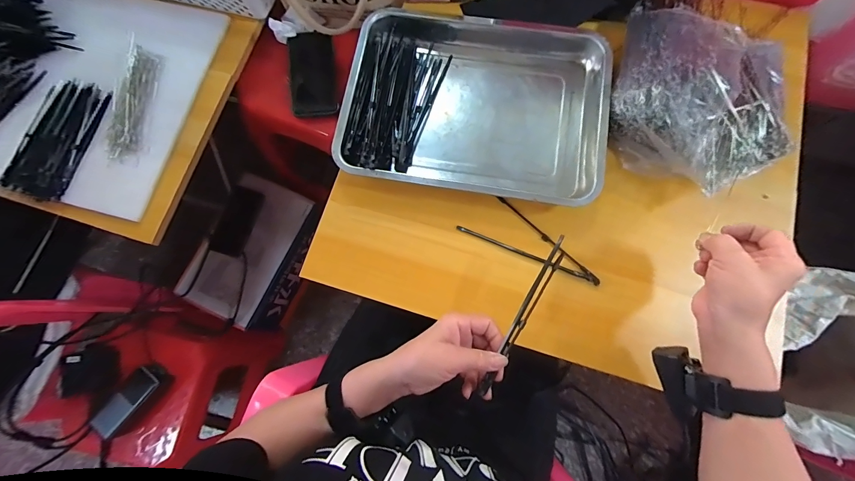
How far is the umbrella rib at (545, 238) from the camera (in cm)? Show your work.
Edges: (456, 226), (599, 284)
Physical size ~ 20.1 cm
Apparent size = sqrt((599 - 456)**2 + (284 - 226)**2) = 154 px
Focal length ~ 360 px
Depth = focal length * physical size / apparent size = 360 * 20.1 / 154 = 47.0 cm
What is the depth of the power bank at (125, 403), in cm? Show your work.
Edges: (152, 373), (96, 433)
Physical size ~ 15.0 cm
Apparent size = sqrt((152 - 96)**2 + (433 - 373)**2) = 82 px
Depth = focal length * physical size / apparent size = 360 * 15.0 / 82 = 65.9 cm
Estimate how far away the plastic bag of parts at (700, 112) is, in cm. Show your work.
Edges: (705, 14), (706, 195)
Physical size ~ 23.0 cm
Apparent size = sqrt((706 - 705)**2 + (195 - 14)**2) = 181 px
Depth = focal length * physical size / apparent size = 360 * 23.0 / 181 = 45.7 cm
